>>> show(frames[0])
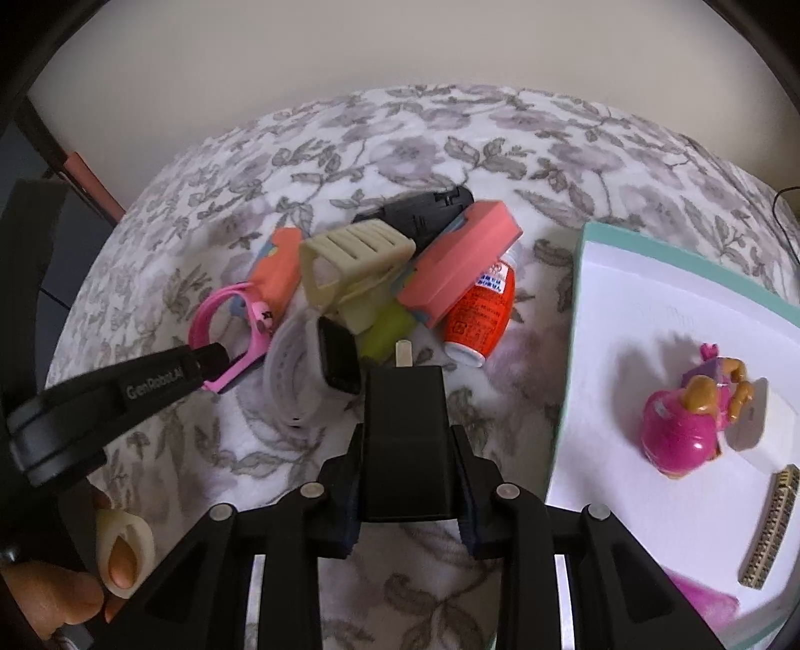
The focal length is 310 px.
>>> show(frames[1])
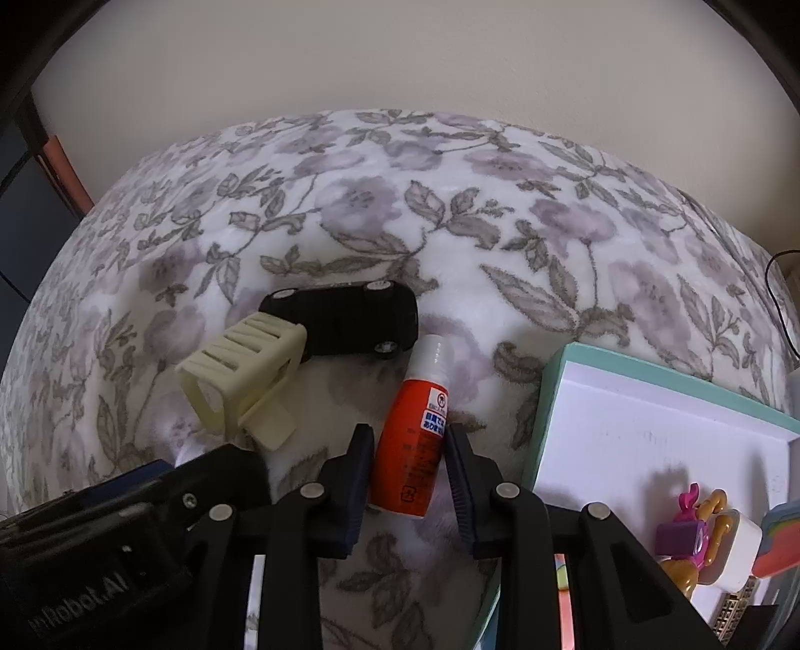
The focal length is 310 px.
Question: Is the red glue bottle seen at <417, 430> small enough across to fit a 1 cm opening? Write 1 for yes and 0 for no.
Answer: 0

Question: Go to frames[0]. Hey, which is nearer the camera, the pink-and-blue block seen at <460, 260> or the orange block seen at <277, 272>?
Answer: pink-and-blue block

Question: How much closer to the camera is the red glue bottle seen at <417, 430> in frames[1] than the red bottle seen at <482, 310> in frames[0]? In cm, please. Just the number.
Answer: 2.6

